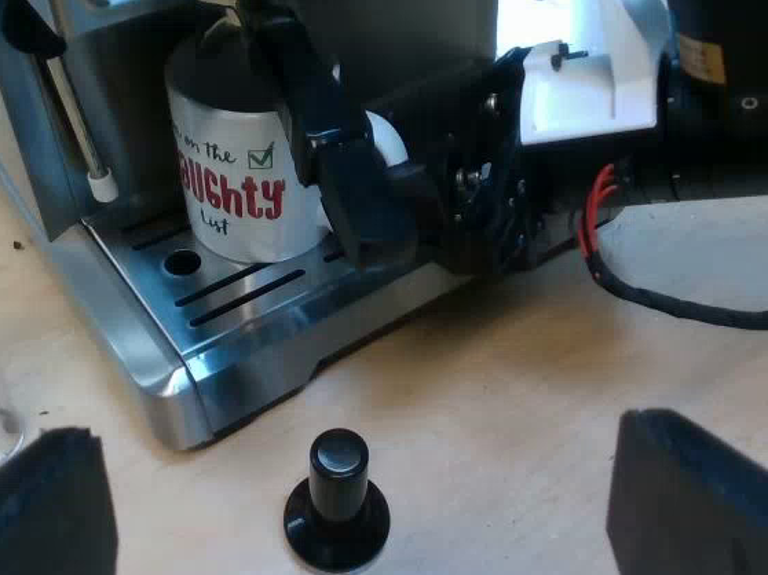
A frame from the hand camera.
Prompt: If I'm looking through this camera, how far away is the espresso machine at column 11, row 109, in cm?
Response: ~39.3 cm

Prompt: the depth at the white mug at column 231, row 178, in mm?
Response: ~386 mm

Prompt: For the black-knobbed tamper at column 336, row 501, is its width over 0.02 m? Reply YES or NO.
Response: YES

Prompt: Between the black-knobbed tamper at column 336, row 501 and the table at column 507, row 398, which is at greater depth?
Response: the table

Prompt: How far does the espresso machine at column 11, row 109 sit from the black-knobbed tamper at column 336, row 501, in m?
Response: ~0.234 m

